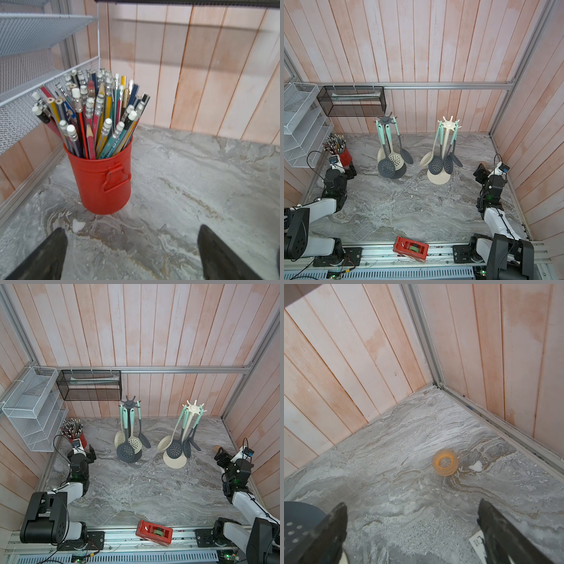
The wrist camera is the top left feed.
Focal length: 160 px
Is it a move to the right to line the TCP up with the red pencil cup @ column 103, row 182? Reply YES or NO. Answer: NO
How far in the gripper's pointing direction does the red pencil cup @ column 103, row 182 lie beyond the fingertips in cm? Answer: 9.9 cm
